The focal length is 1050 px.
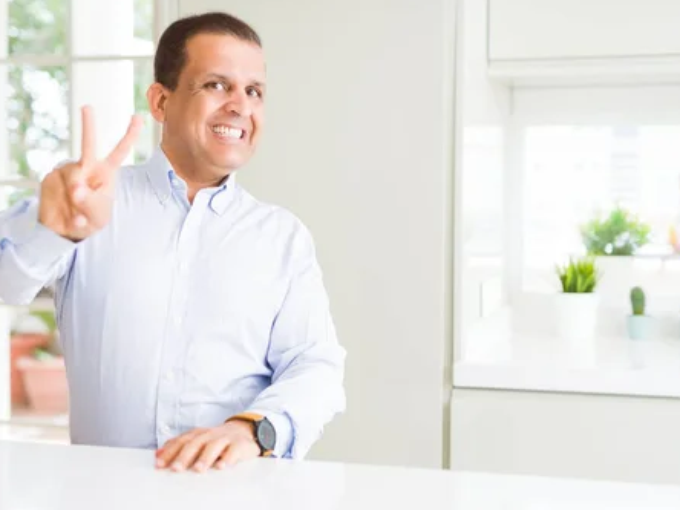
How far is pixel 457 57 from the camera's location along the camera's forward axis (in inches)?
103

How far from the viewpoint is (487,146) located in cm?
300

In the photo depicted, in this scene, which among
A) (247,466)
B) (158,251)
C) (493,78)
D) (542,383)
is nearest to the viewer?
(247,466)

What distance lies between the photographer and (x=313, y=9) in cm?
265

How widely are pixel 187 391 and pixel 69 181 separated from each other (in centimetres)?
53

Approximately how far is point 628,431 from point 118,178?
1370mm

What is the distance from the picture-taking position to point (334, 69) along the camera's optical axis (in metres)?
2.64

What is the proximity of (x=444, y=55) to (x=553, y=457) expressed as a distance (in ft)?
3.32

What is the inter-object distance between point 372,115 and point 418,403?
725 mm

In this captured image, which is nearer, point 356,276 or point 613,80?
point 356,276

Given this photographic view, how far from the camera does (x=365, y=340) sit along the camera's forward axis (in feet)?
8.63

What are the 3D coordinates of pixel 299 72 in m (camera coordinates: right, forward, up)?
(-0.10, 2.66, 0.46)

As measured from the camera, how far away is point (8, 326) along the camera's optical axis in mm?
3253

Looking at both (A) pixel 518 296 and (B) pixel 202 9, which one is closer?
(B) pixel 202 9

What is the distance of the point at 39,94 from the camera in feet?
10.6

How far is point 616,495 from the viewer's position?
1270 millimetres

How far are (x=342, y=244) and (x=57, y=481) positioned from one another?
1.44 metres

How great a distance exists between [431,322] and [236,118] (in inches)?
36.1

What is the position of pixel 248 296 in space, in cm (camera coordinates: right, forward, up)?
(-16, 186, -7)

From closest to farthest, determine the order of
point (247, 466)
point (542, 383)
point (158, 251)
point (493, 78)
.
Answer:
point (247, 466)
point (158, 251)
point (542, 383)
point (493, 78)

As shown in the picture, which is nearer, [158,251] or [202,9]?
[158,251]

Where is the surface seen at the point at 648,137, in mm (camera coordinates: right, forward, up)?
(975, 3354, 373)

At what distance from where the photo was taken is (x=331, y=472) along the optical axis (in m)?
1.37
